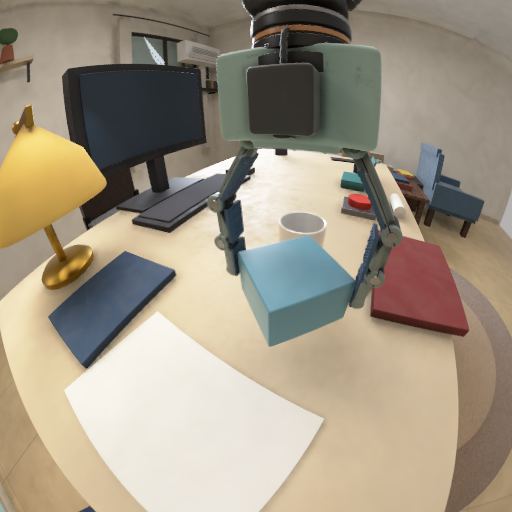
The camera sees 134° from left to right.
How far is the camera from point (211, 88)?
10.025 feet

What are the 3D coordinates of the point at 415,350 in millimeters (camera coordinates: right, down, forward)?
(242, 143, 249)

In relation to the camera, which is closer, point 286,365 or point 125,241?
point 286,365

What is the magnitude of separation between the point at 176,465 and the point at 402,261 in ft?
1.678

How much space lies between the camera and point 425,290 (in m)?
0.318

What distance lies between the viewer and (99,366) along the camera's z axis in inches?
9.50

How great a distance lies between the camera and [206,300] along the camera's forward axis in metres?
0.361

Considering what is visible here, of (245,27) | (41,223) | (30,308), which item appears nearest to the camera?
(41,223)

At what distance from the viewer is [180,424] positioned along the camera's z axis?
0.629ft

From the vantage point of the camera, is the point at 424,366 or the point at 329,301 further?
the point at 424,366

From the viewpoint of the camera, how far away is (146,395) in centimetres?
21.8

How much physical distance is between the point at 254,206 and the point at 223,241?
49.1cm

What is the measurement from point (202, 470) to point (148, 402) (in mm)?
109

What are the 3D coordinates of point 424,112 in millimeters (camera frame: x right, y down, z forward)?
(2658, -2263, 2189)

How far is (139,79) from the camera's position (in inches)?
20.11

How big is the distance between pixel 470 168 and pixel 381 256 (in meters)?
4.366

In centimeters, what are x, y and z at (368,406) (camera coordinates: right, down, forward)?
(13.8, 18.4, 19.9)

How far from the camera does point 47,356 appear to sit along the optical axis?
0.235 metres

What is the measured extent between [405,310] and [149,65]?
103.4cm

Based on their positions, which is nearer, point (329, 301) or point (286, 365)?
point (329, 301)

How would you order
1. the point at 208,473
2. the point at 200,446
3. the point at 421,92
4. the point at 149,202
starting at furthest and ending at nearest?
the point at 421,92 > the point at 149,202 > the point at 200,446 > the point at 208,473

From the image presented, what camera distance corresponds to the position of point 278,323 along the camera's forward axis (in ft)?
0.523

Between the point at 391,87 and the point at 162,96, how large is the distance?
3.567m
